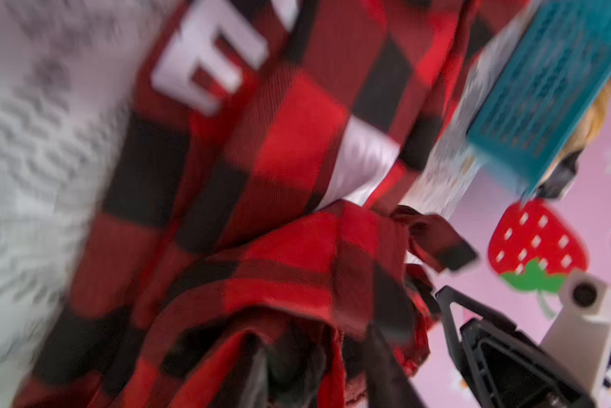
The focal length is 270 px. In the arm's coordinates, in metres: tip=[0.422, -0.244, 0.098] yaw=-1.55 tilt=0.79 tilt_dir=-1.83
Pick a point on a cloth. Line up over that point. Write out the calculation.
Cloth: at (303, 120)
Spot straight below the gripper: (232, 244)
Error right in the picture: about 0.044 m
Error up in the picture: about 0.043 m
Picture right, in the arm's axes = (cos(yaw), sin(yaw)) = (cos(-1.55), sin(-1.55)) = (0.021, -1.000)
Picture up, in the arm's axes = (-sin(yaw), cos(yaw)) = (1.000, 0.021)
Move = error right * picture right + error up * picture up = 0.044 * (0.021, -1.000) + 0.043 * (1.000, 0.021) = (0.044, -0.043) m
Target = tip + move = (0.422, -0.244) + (0.044, -0.043) = (0.466, -0.287) m
Length of the move = sqrt(0.044^2 + (-0.043)^2) = 0.062 m
Lined up before the move (within 0.02 m)? 0.062 >= 0.02, so no
